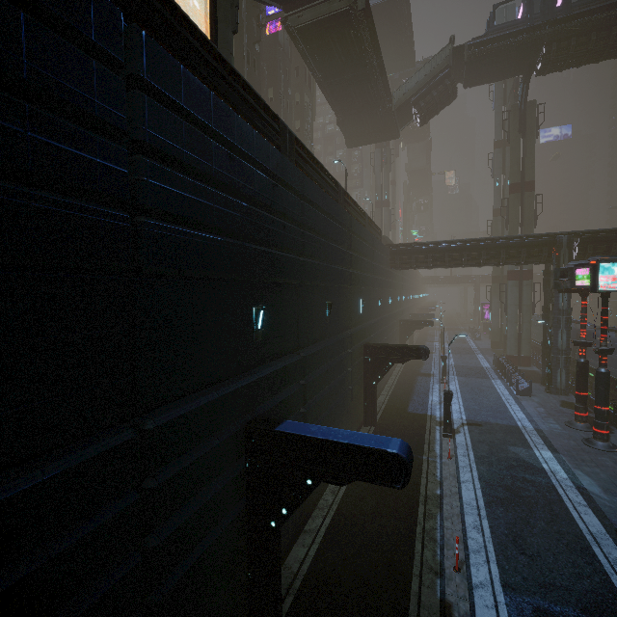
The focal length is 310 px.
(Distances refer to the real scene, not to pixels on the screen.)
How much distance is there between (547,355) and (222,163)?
98.1ft

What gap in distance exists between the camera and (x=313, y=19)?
20656 mm

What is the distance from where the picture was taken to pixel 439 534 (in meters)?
10.1

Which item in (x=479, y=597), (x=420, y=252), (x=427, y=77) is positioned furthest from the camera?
(x=427, y=77)

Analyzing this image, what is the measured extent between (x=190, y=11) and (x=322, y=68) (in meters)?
16.9

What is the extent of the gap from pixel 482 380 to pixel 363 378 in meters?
15.8

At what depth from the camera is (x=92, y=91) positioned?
155 inches

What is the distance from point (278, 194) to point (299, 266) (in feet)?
7.56

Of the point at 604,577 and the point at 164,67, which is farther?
the point at 604,577

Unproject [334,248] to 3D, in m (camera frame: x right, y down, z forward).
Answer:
(1.08, -2.55, 13.04)

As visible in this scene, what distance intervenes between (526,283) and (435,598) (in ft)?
106

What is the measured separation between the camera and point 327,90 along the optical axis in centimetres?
2781

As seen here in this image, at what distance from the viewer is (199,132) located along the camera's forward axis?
5.68 m

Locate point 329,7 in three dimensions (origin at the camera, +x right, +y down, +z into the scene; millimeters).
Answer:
(1352, -19653, 20125)

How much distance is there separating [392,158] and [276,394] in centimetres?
6625

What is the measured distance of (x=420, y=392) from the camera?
2448 centimetres

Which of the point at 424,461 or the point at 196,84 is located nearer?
the point at 196,84

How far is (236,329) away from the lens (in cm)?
714

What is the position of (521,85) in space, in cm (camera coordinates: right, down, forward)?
(2111, -2217, 3064)

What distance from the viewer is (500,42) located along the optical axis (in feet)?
88.6

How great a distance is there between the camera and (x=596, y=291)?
14.7m

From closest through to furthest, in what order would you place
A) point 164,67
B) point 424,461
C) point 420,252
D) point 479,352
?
point 164,67 < point 424,461 < point 420,252 < point 479,352

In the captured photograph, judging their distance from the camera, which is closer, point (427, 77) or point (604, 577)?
point (604, 577)
